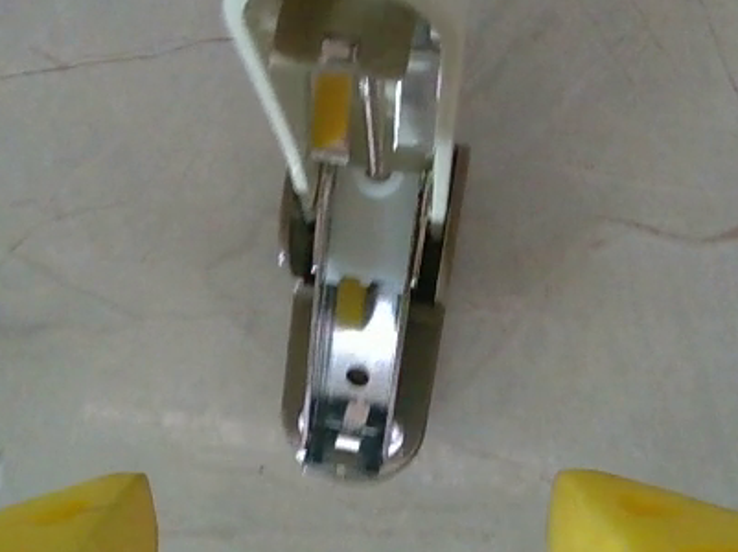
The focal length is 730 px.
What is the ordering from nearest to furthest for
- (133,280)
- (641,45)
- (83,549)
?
(83,549) → (641,45) → (133,280)

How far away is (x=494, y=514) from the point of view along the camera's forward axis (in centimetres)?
14.5

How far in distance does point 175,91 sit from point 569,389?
9.2cm

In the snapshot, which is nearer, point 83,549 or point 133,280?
point 83,549

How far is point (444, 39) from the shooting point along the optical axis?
62mm

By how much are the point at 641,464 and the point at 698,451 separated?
1.0 centimetres

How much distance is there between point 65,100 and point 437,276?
0.261 feet

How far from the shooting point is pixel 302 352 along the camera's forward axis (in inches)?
5.06

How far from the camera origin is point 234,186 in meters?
0.135

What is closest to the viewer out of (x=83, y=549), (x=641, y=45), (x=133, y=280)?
(x=83, y=549)

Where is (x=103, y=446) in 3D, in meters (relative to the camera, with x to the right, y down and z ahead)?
(-0.057, 0.036, 0.154)

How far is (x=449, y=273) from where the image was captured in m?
0.134

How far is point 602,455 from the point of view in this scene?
13.9 cm

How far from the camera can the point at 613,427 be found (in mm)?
137

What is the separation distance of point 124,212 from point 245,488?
6.2 centimetres

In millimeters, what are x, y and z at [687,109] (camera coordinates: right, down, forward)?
(53, -28, 121)

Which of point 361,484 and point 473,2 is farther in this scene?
point 361,484

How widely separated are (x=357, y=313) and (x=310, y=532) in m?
0.059

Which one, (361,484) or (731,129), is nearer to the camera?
(731,129)

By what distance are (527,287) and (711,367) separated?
1.39 inches

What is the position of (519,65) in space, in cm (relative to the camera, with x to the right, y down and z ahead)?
(2.6, -3.6, 12.3)

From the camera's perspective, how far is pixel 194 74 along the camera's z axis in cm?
13.1

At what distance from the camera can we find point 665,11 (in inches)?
4.63
